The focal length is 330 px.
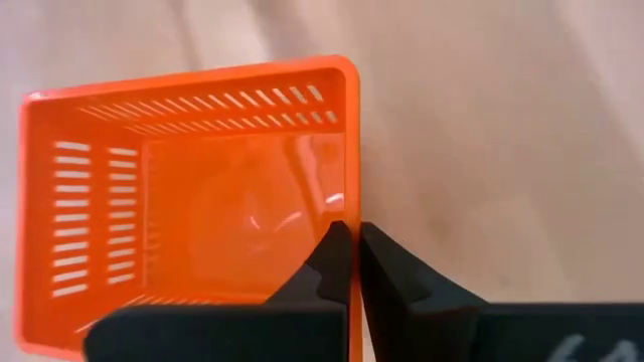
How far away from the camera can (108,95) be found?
0.440ft

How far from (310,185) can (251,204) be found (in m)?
0.036

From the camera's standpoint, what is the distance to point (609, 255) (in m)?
0.152

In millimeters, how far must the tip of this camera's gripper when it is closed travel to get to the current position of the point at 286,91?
64

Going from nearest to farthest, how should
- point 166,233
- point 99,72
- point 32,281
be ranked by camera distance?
point 32,281 → point 166,233 → point 99,72

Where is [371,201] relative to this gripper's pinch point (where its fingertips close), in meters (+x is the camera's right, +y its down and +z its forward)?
(0.015, -0.010, 0.066)

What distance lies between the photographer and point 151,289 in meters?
0.194

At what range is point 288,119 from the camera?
0.528ft

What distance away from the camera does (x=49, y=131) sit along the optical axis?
0.153 metres

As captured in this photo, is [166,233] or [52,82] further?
[52,82]

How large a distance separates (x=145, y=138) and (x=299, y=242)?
0.113 metres

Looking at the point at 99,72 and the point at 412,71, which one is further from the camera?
the point at 99,72

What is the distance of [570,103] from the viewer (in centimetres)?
16.1

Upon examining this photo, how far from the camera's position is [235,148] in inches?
7.43

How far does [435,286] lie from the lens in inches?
2.52

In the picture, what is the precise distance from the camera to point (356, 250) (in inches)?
3.76

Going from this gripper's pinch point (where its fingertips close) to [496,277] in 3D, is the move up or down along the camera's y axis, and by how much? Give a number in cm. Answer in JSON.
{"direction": "down", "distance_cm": 2.7}

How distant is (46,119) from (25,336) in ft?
0.321

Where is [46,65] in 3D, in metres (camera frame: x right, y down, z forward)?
(-0.195, -0.083, 0.226)

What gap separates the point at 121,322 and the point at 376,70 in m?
0.173

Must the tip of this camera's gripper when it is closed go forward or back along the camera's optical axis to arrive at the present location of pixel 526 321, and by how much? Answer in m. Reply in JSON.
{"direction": "back", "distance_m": 0.075}

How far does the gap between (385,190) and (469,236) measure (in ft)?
0.157

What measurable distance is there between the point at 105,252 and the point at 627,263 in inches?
10.35

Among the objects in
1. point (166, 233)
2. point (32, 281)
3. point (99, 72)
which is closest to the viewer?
point (32, 281)

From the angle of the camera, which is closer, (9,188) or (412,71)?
(412,71)

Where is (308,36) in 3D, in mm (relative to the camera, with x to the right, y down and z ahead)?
(-10, -86, 190)

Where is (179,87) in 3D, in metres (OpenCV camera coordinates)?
(-0.057, -0.038, 0.127)
